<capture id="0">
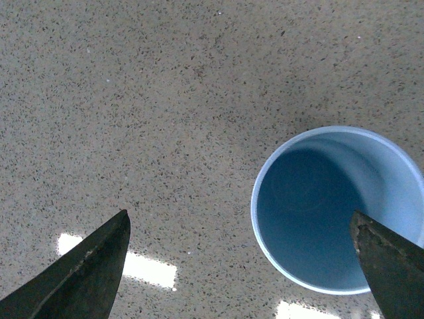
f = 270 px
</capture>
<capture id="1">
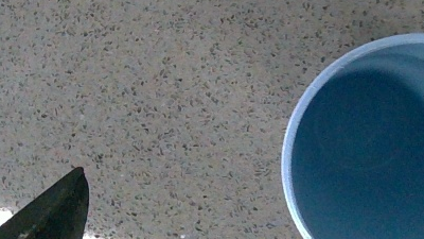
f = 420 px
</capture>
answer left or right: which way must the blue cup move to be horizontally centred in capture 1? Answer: left
